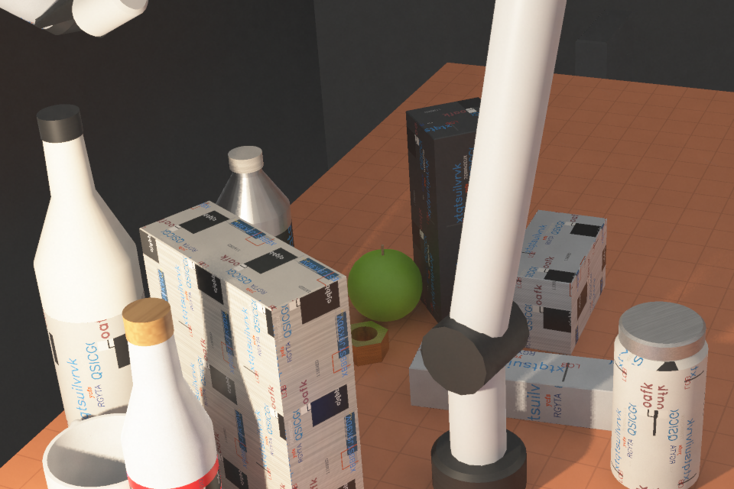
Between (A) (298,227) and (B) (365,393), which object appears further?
(A) (298,227)

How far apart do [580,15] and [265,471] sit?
2.52m

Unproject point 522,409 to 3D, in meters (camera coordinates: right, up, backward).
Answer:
(0.127, -0.135, -1.058)

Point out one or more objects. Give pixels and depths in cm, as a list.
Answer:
- jar [658,396]: 92.0 cm
- bottle [84,276]: 93.5 cm

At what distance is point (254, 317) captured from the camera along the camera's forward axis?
0.83 m

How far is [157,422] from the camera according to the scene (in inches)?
32.17

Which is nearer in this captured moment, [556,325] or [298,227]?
[556,325]

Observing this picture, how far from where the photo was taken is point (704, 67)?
328.2cm

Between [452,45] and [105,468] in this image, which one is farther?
[452,45]

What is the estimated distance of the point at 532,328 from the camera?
114.4 cm

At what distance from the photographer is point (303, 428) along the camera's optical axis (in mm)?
860

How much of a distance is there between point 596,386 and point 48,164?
456 mm

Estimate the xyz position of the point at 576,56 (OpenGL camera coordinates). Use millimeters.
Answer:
(450, 403, -2785)

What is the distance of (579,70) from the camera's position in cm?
279.8

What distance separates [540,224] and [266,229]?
0.26 m

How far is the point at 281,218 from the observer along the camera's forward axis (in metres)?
1.15

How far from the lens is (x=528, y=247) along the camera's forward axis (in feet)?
3.83

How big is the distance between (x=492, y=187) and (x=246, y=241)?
17.5 cm
